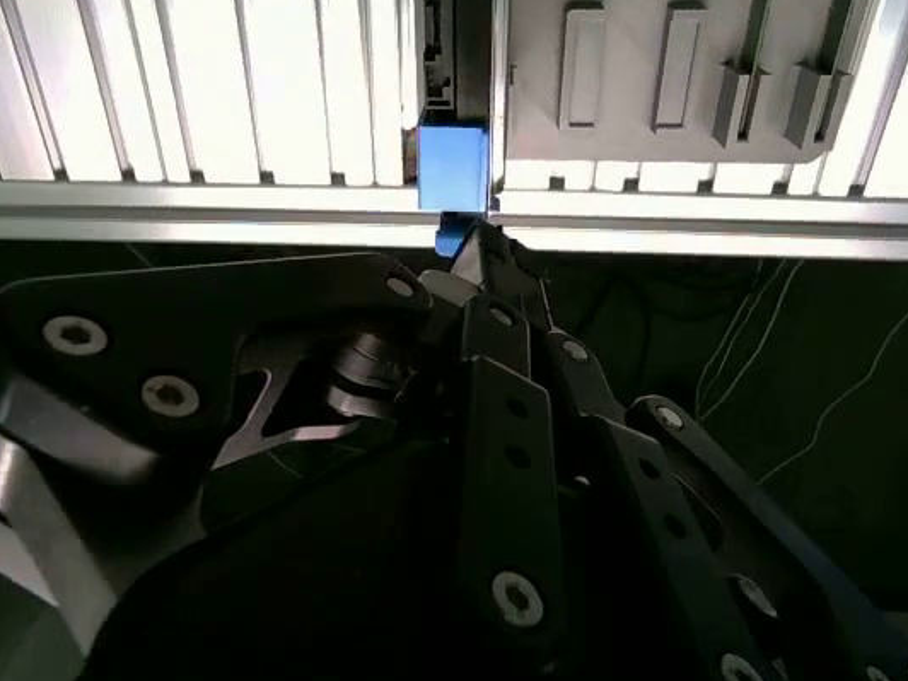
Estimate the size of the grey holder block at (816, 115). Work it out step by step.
Actual size ≈ 3.2 cm
Edge pixels: (810, 145), (826, 74)
Apparent size = √((826 − 810)² + (145 − 74)²) = 73 px
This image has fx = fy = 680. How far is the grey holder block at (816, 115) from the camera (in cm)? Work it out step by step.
Depth = focal length × actual size / apparent size = 680 × 3.2 / 73 = 29.8 cm
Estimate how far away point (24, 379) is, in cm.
6.7
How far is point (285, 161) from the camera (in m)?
0.37
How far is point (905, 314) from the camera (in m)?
1.34
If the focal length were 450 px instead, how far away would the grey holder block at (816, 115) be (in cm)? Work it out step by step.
Depth = focal length × actual size / apparent size = 450 × 3.2 / 73 = 19.7 cm
